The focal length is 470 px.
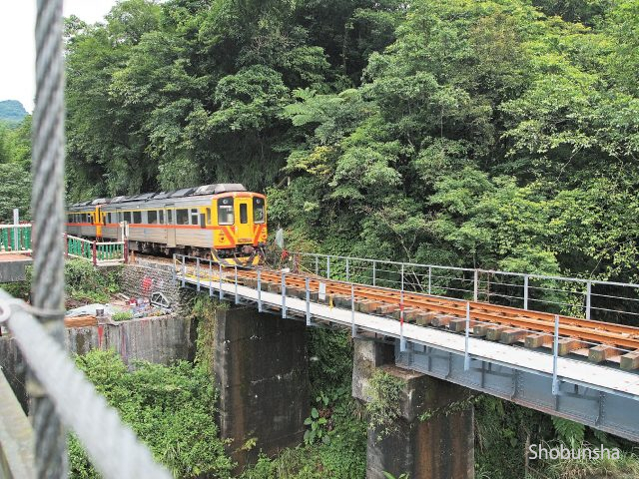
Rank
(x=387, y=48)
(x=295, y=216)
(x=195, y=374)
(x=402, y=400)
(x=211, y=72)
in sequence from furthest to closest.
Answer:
(x=211, y=72) > (x=295, y=216) > (x=387, y=48) > (x=195, y=374) > (x=402, y=400)

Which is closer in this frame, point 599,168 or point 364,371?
point 364,371

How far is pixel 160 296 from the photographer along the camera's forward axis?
1471 cm

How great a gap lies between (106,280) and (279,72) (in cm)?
1121

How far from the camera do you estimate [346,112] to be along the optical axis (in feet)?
54.7

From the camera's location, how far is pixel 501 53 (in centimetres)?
1440

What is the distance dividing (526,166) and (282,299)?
8047 millimetres

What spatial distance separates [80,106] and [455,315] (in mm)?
24922

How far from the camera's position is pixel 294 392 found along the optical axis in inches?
511

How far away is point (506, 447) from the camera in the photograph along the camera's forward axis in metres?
11.6

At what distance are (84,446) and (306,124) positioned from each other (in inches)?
757

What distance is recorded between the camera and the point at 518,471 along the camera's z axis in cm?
1139

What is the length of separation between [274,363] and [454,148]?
7.93 meters

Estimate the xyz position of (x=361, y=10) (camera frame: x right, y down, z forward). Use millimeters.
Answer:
(1850, -9988, 20531)

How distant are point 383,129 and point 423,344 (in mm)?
9010

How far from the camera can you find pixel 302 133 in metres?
19.2

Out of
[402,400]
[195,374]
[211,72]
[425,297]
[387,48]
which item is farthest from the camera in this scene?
[211,72]

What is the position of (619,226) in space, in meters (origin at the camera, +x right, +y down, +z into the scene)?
(7.12, -0.32, 11.17)

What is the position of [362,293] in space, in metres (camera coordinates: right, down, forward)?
(1.03, 1.29, 11.19)

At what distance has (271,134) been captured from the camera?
68.8ft

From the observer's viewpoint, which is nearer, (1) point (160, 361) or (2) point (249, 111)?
(1) point (160, 361)

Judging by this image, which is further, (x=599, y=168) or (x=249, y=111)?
(x=249, y=111)

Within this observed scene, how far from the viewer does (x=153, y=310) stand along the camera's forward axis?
1409 centimetres
